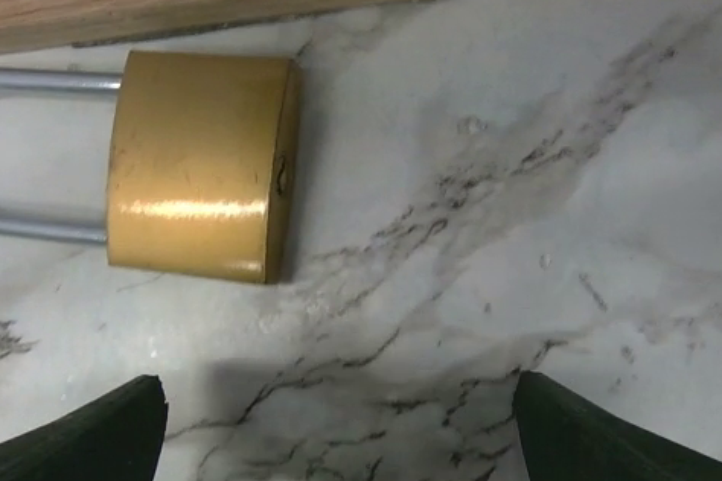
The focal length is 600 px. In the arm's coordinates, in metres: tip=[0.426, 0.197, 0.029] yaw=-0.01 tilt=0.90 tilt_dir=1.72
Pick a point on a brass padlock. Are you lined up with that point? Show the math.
Brass padlock: at (204, 127)
Where the gripper would land if lowered straight down: (349, 386)
Offset right in the picture ~ -0.031 m
Offset up in the picture ~ 0.066 m
Picture right, in the arm's axes = (cos(yaw), sin(yaw)) = (cos(-0.01), sin(-0.01)) = (1.000, -0.010)
Picture up, in the arm's axes = (-sin(yaw), cos(yaw)) = (0.010, 1.000)
Move = offset right * picture right + offset up * picture up = -0.031 * (1.000, -0.010) + 0.066 * (0.010, 1.000) = (-0.030, 0.066) m
Target = tip + move = (0.426, 0.197) + (-0.030, 0.066) = (0.396, 0.263) m
Distance to move = sqrt((-0.030)**2 + 0.066**2) = 0.072 m
Lined up (within 0.02 m)? 0.072 >= 0.02, so no
